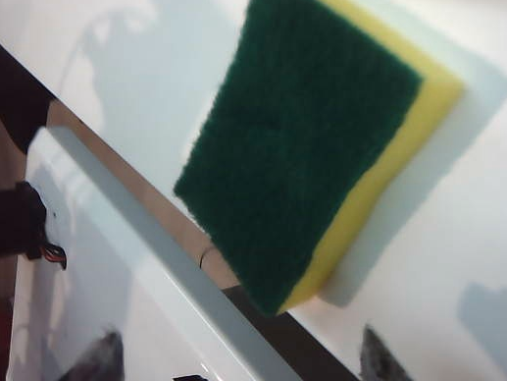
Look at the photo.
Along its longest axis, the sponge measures 10.0 cm.
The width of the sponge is 6.9 cm.
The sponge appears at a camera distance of 13.2 cm.
